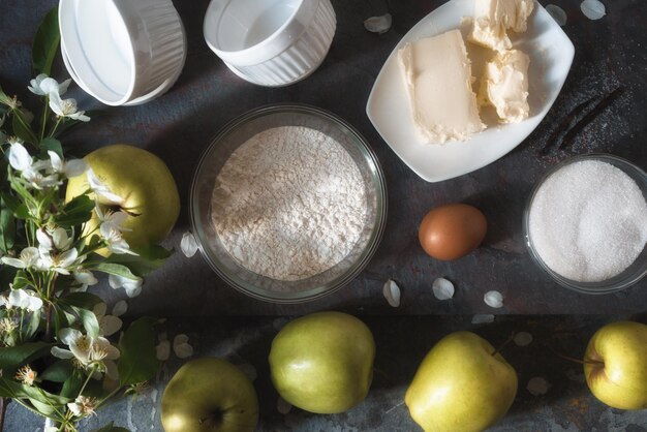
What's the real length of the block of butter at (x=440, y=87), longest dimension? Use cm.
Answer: 8.7
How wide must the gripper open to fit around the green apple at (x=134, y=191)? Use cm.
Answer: 9.0
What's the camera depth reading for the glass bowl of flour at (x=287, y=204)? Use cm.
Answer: 85.5
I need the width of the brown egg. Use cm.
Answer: 4.4
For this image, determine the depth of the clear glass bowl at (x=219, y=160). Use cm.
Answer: 87.7
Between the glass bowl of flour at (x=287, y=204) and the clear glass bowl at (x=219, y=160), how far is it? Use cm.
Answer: 7.4
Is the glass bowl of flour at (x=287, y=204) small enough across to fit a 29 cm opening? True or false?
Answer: true
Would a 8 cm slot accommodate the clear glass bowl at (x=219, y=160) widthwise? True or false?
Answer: false
